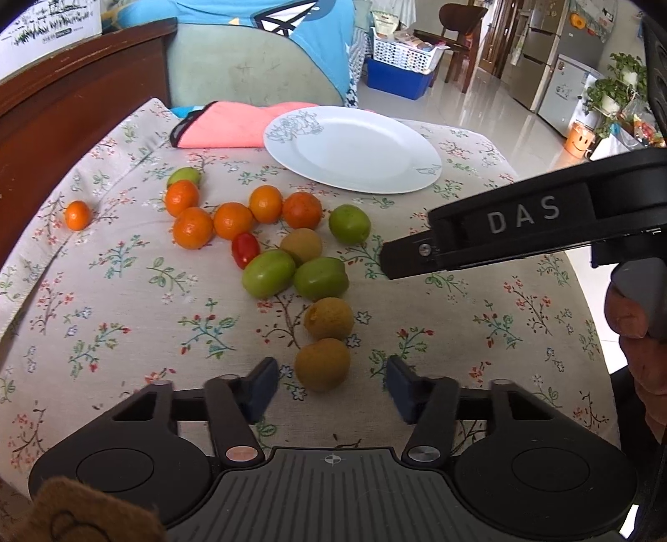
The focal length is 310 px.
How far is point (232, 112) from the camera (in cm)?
34.0
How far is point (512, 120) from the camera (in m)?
1.877
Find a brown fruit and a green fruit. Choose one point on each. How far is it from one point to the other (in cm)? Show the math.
Brown fruit: at (323, 364), depth ≈ 15.6 cm
Green fruit: at (267, 275), depth ≈ 19.0 cm
Gap across the image ≈ 5.9 cm
Depth gap = 19.0 − 15.6 = 3.4 cm
Straight-line distance = √(gap across the image² + depth gap²) = √(5.9² + 3.4²) = 6.8 cm
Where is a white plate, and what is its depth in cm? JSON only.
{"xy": [341, 147], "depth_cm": 33.4}
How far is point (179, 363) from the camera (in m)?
0.168
